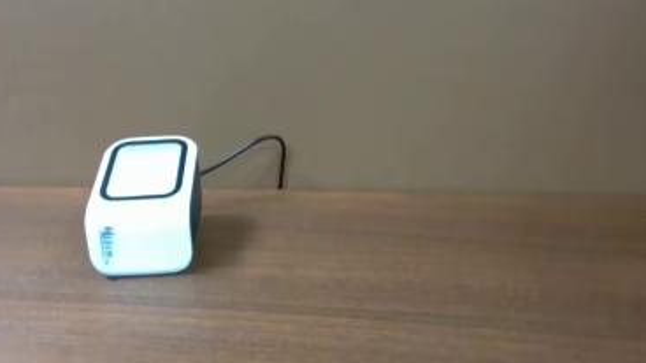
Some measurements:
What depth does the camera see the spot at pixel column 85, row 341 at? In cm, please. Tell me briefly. Looks like 40.8 centimetres.
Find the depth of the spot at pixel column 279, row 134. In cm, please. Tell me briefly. It's about 62.4 centimetres away.
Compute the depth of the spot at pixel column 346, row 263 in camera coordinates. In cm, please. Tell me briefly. It's 49.5 centimetres away.
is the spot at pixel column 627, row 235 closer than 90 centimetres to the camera Yes
